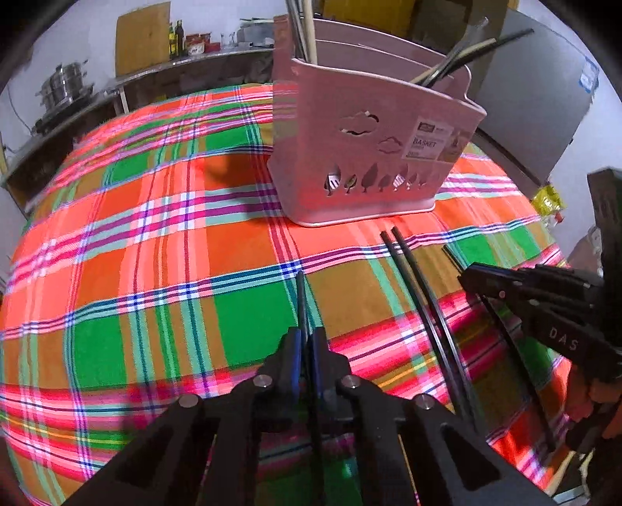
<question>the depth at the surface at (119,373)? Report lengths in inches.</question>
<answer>~3.8 in.</answer>
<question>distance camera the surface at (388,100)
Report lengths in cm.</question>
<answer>~9.7 cm.</answer>
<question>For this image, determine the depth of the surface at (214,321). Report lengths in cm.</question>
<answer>~12.4 cm.</answer>
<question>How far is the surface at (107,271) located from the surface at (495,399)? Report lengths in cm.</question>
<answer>~28.9 cm.</answer>
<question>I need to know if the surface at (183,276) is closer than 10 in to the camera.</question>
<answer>Yes.</answer>
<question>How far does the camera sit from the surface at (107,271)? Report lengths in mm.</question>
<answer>~124 mm.</answer>
